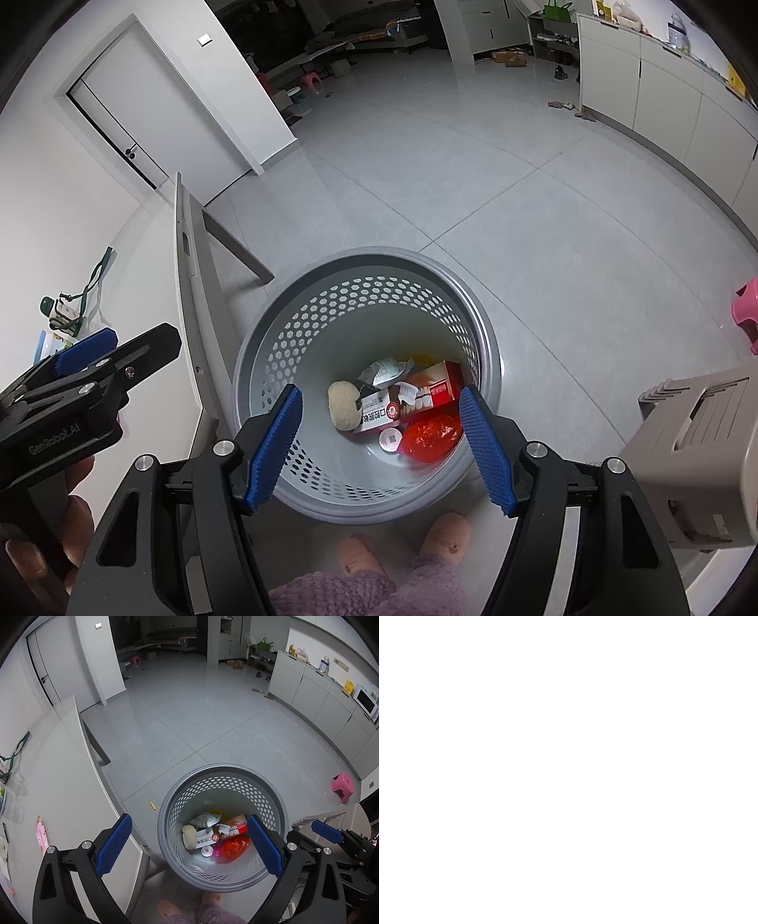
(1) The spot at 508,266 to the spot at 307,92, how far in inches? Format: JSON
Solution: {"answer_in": 149.3}
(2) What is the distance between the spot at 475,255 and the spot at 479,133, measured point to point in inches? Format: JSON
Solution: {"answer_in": 38.3}
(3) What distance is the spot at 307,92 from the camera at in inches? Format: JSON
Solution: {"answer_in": 115.7}
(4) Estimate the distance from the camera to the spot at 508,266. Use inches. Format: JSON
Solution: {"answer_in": 40.1}
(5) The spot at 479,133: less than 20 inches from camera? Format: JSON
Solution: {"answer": false}
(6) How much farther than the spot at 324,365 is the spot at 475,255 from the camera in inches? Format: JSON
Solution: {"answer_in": 26.6}
